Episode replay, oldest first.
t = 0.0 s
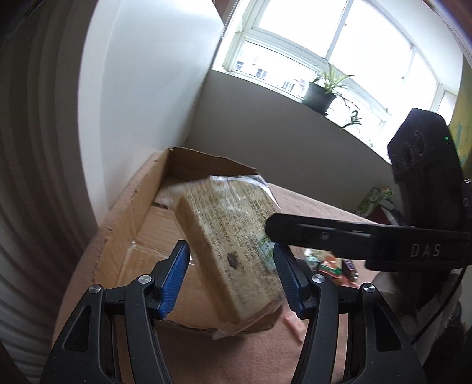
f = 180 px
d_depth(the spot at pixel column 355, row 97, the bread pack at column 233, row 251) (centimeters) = 108.3
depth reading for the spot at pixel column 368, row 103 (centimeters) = 118.7
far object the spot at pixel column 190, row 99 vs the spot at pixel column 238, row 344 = spot at pixel column 190, row 99
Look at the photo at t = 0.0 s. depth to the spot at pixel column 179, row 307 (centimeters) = 16.0
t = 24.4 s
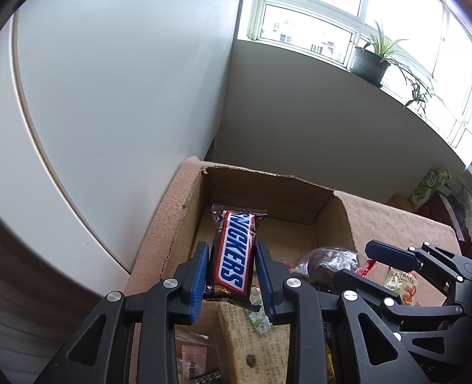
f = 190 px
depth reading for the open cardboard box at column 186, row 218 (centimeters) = 16.3
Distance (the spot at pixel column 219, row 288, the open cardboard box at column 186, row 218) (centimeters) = 8.6
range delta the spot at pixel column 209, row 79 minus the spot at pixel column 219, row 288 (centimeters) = 26.3
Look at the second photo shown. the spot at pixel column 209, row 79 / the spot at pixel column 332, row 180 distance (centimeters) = 68.2
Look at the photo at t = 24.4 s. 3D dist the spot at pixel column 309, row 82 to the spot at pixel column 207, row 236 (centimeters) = 59.0
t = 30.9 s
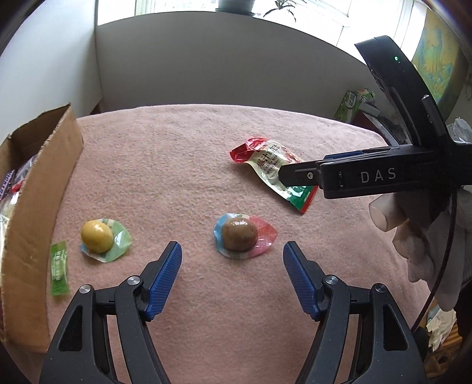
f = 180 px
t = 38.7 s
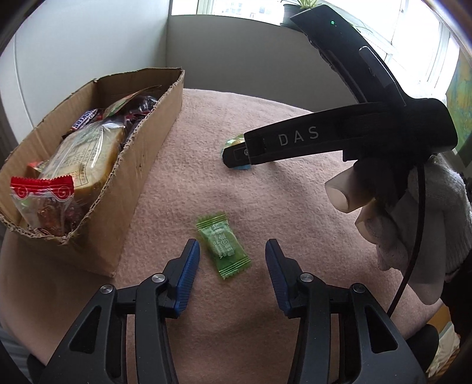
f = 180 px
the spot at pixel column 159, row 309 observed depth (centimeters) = 5.9
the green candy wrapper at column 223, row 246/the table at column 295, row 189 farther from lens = table
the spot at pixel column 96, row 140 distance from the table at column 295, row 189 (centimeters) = 19.1
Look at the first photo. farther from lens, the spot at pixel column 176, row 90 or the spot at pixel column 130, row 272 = spot at pixel column 176, row 90
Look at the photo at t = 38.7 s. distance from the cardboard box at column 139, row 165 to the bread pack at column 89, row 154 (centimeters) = 4.5
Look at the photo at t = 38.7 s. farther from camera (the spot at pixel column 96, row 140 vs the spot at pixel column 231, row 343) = spot at pixel column 96, row 140
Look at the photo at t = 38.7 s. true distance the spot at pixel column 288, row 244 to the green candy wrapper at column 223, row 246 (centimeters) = 5.2
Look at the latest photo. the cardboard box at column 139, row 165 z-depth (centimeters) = 12.2
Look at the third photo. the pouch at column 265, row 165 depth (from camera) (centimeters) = 18.1
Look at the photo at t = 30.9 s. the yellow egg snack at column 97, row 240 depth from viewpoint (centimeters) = 10.6
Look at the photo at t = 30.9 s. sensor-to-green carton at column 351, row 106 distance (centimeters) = 66.9
